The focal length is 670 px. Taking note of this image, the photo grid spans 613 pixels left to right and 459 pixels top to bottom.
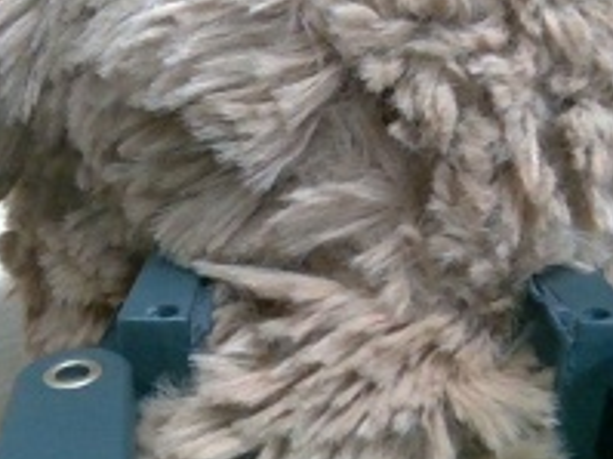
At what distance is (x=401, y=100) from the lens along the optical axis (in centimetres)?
7.5

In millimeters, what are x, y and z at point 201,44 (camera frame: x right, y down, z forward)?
(-11, -20, 75)

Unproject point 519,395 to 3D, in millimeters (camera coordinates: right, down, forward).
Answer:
(24, 18, 73)

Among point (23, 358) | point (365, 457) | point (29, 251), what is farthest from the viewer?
point (23, 358)

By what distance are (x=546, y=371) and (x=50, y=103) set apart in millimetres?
68

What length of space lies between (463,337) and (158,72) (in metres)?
0.05

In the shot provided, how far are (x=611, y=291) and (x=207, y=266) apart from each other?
4.8cm

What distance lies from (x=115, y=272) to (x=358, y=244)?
38 millimetres

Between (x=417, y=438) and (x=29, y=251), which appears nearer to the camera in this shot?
(x=417, y=438)

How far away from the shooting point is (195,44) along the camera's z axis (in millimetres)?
75

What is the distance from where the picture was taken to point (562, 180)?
8.0cm

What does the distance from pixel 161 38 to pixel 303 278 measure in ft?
0.10

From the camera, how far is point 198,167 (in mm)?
82

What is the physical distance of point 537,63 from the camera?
0.08 metres

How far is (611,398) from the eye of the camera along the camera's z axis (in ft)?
0.23

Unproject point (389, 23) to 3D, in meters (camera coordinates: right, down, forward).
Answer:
(0.009, -0.022, 0.075)

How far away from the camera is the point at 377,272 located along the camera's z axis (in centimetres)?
7.7

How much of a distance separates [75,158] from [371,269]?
1.74 inches

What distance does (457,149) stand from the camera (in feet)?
0.25

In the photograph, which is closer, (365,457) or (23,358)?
(365,457)

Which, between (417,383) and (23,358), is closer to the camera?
(417,383)

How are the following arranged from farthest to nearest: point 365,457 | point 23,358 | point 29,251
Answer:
point 23,358
point 29,251
point 365,457

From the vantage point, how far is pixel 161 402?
7.4 cm
